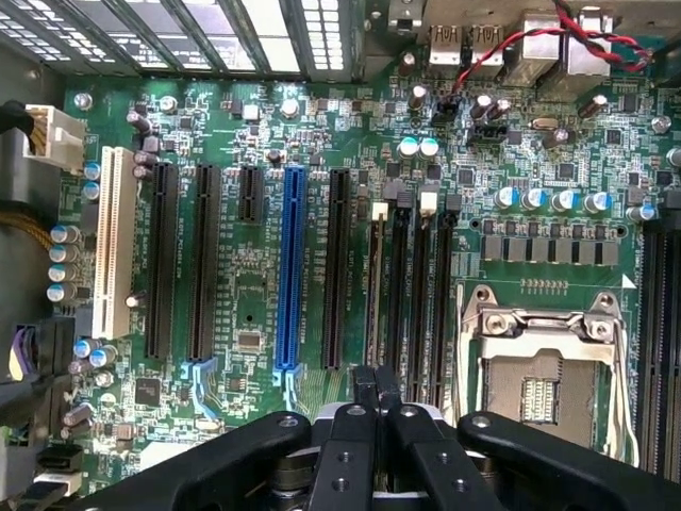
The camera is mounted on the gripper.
**what's the real distance the point at (123, 427) to the point at (230, 196)
[centimetres]**
12.0

**Looking at this photo, what's the depth of the point at (200, 199)? [centimetres]**
18.7

**What's the range from the camera to the point at (401, 30)? [centimetres]**
17.1

**Tell me how far into the scene the point at (230, 196) sits, measured from the camera. [centimetres]**
19.7

**The point at (123, 427) — depth? [centimetres]**
19.6

**Depth estimate for the point at (241, 312), please. [centimetres]**
19.6

**From where this photo was taken, how far away is the point at (374, 58)? [centimetres]**
19.4

